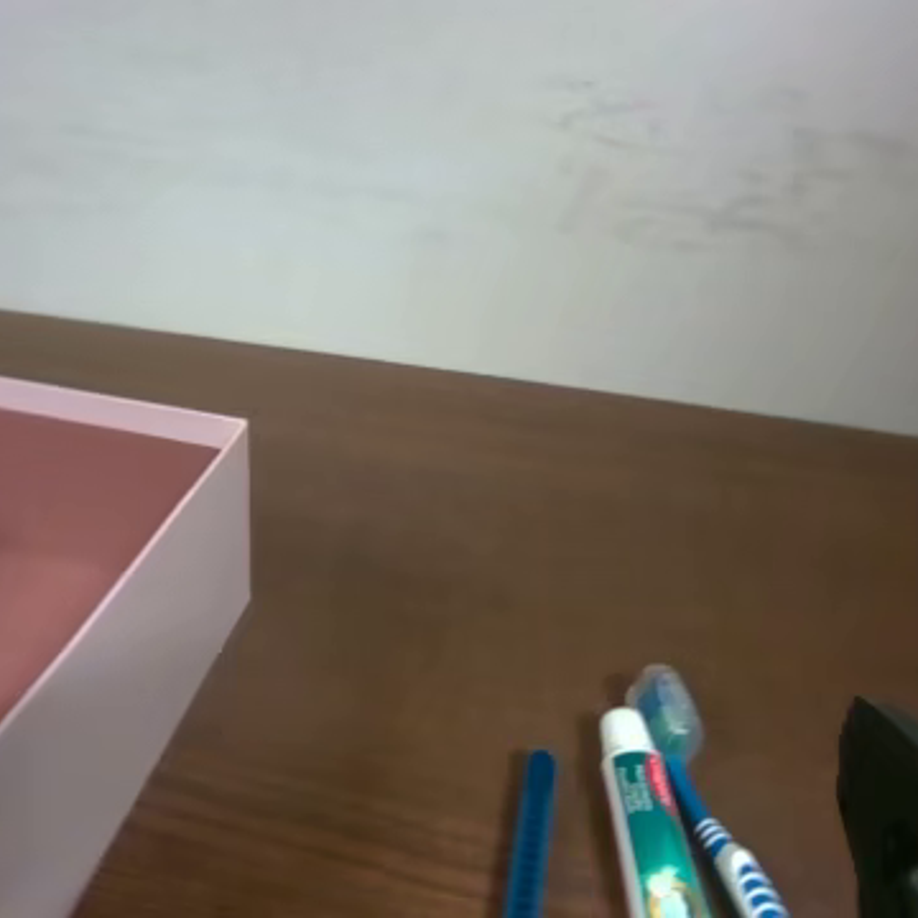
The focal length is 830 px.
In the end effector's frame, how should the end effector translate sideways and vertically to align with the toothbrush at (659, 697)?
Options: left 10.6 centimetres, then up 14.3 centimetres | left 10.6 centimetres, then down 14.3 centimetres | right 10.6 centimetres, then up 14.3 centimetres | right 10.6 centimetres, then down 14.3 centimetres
right 10.6 centimetres, then down 14.3 centimetres
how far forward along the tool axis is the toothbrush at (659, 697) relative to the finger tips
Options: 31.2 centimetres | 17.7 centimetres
17.7 centimetres
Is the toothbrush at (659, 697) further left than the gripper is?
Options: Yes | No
No
